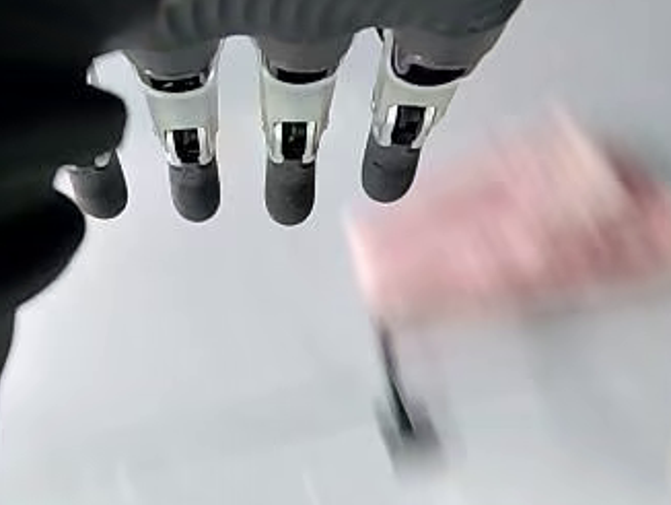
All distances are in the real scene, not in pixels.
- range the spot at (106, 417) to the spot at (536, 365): 0.59 meters
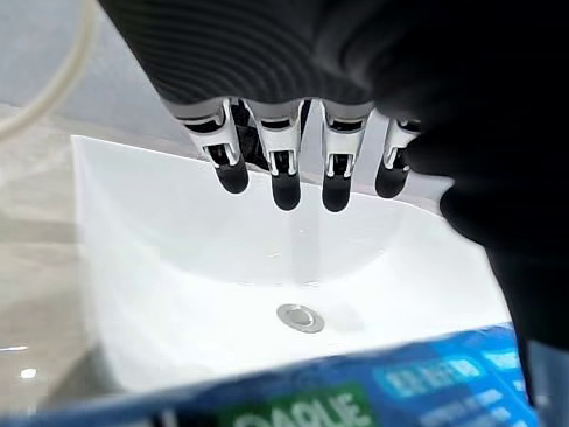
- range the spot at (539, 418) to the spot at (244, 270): 0.38 meters
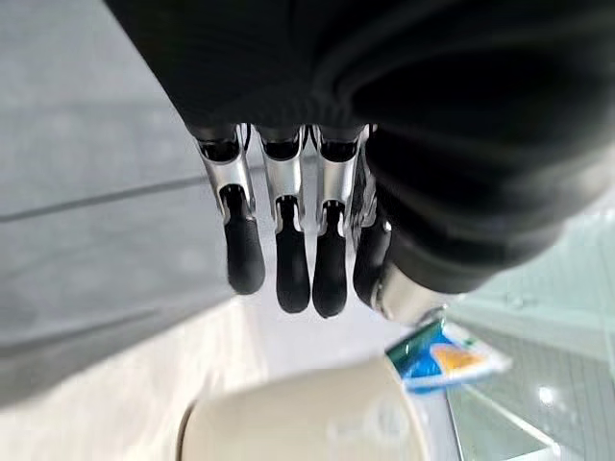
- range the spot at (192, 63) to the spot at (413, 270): 0.07 meters
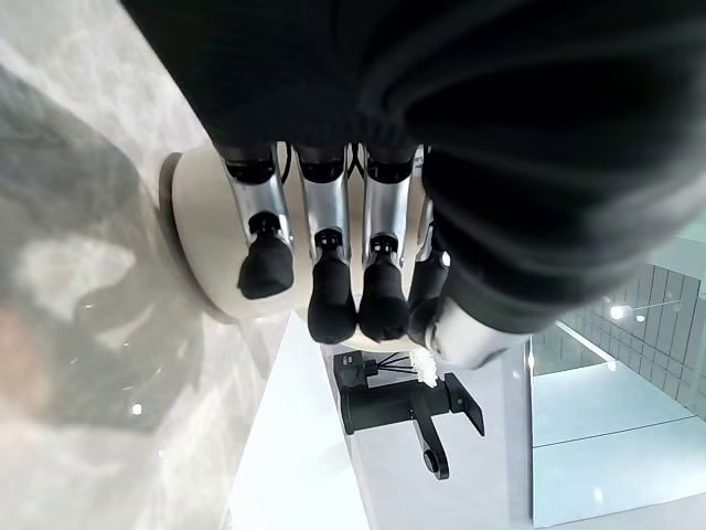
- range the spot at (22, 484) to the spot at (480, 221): 0.10 meters
